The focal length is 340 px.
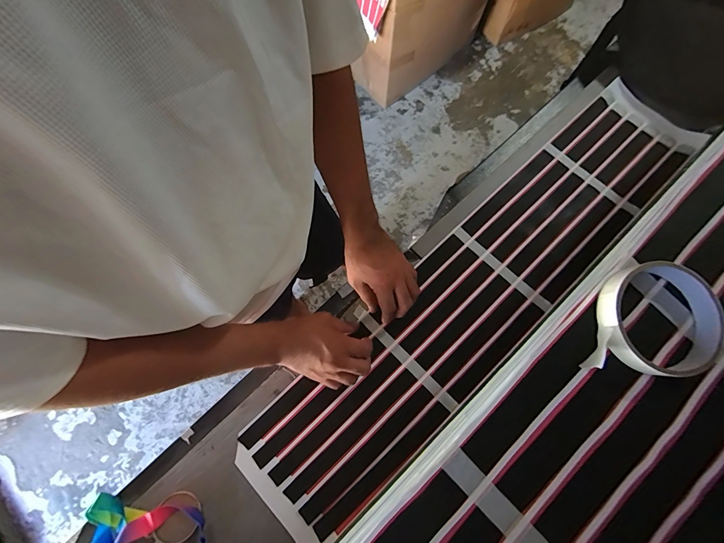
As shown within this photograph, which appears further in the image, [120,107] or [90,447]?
[90,447]

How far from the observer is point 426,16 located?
1360 millimetres

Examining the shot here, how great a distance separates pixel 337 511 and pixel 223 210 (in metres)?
0.463

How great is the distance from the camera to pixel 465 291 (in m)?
0.588

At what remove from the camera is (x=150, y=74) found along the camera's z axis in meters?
0.209

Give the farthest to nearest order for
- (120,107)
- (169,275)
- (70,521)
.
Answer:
(70,521), (169,275), (120,107)

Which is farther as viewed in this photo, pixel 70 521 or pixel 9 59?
pixel 70 521

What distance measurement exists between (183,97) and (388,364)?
0.447 metres

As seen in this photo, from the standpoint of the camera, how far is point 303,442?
0.527 meters

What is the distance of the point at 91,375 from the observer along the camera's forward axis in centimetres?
29.7

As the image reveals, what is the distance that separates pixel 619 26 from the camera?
0.708 meters

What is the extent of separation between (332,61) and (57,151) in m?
0.254

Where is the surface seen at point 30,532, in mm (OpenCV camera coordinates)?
(-1114, 878, 1120)

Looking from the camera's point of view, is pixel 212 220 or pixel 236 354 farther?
pixel 236 354

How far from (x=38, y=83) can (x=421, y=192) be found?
1.447 meters

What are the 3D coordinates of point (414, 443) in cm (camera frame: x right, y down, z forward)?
(8.2, 27.0, 52.6)

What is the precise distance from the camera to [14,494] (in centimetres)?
113.8

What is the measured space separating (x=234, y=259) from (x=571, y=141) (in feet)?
2.211

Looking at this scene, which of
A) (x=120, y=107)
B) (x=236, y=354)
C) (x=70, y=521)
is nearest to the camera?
(x=120, y=107)

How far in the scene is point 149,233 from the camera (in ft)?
0.772

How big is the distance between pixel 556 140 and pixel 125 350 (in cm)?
77.4

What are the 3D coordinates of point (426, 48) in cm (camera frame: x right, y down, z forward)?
(27.6, -95.4, 150.3)

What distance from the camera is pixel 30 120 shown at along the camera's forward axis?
16.1 centimetres
